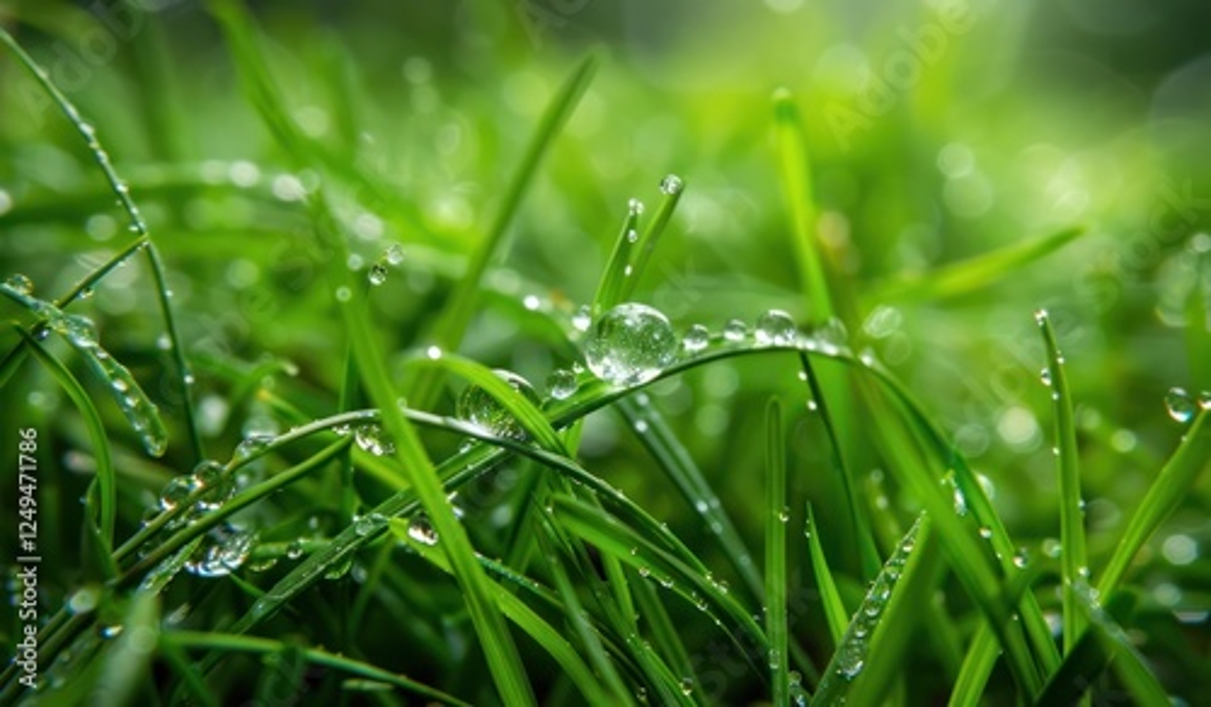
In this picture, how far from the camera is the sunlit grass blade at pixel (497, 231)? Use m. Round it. 0.11 m.
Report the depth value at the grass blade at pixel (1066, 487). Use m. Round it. Depth: 0.09 m.
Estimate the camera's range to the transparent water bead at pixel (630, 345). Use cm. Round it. The transparent water bead at pixel (630, 345) sits about 9 cm away.
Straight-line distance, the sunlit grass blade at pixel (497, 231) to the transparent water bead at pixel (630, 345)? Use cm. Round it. Close to 2 cm.
